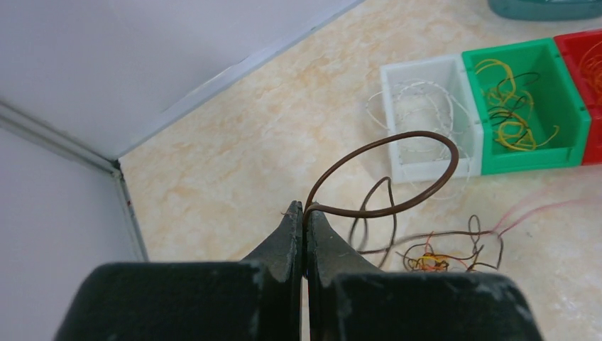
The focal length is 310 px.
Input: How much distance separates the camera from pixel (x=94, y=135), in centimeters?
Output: Its depth is about 60.5 centimeters.
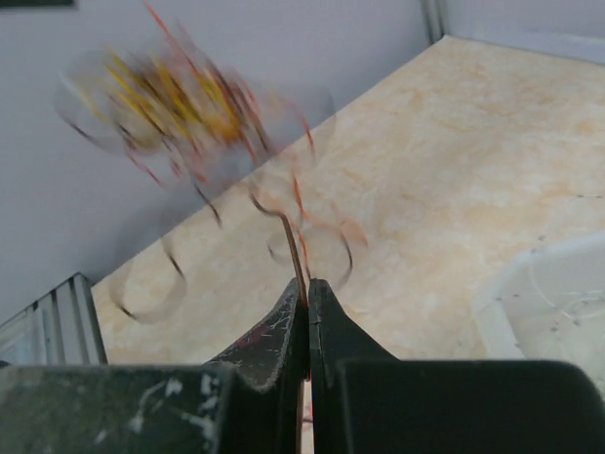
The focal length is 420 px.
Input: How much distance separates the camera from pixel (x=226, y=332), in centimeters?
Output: Its depth is about 46.0 centimeters.
